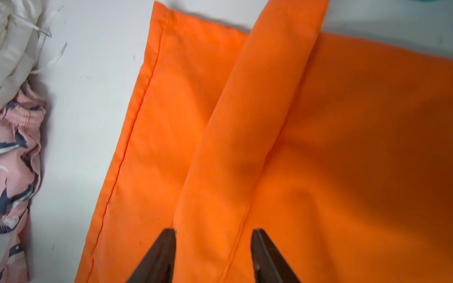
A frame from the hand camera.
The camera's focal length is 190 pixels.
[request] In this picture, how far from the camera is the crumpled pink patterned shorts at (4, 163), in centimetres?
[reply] It's roughly 23.2 cm from the lens.
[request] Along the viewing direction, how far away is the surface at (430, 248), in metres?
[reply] Maybe 0.132 m.
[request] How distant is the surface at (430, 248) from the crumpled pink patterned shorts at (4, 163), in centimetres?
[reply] Straight line: 44.9 cm.
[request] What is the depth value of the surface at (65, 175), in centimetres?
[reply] Estimated at 24.7 cm.
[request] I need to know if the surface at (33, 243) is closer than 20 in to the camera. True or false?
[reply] True.
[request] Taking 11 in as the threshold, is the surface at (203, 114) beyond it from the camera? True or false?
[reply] False.
